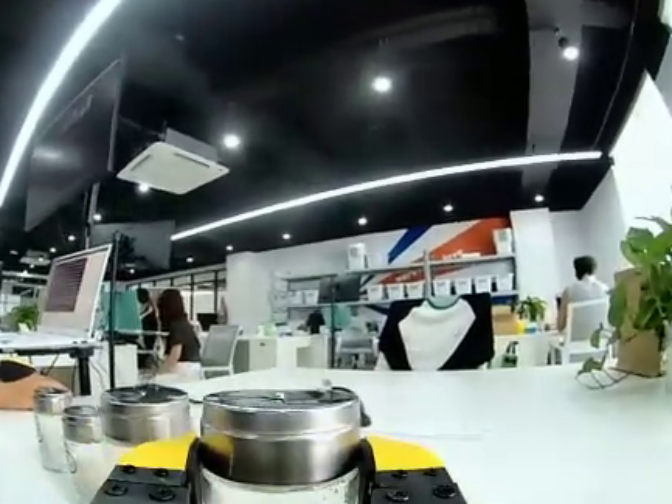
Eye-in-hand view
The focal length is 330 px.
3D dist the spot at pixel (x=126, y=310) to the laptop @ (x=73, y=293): 1.1m
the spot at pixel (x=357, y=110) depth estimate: 3.2m
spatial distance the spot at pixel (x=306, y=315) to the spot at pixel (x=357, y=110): 3.6m
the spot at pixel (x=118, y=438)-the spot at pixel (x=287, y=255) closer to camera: the spot at pixel (x=118, y=438)
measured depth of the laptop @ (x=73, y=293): 0.6m
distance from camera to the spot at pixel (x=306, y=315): 5.6m
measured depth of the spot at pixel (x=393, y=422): 0.5m
